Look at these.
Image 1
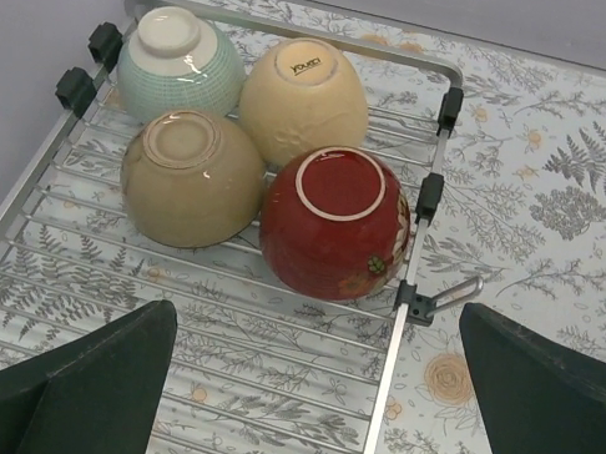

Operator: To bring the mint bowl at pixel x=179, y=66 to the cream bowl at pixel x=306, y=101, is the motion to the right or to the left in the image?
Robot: right
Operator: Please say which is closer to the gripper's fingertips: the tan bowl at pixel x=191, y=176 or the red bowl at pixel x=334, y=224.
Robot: red bowl
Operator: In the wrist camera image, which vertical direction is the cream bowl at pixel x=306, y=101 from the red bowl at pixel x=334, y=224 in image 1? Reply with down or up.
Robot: up
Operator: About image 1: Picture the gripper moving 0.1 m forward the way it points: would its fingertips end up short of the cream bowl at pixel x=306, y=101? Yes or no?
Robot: Yes
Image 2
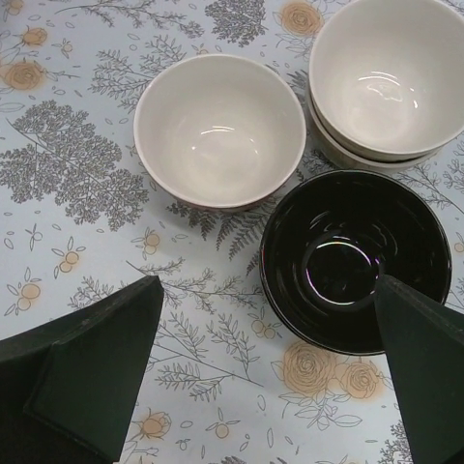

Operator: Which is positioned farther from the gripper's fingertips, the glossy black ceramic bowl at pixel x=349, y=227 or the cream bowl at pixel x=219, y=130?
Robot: cream bowl
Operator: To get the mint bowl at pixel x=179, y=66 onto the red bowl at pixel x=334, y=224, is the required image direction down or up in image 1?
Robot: down
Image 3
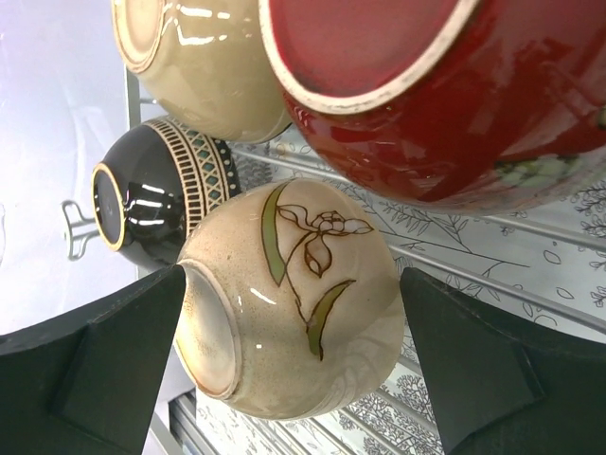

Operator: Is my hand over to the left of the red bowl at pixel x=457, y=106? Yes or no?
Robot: Yes
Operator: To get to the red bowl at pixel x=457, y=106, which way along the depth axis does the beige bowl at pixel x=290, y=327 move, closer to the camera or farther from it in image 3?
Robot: closer
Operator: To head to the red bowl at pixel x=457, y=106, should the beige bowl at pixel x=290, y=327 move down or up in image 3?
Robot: up
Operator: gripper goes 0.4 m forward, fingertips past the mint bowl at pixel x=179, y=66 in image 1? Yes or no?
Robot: Yes
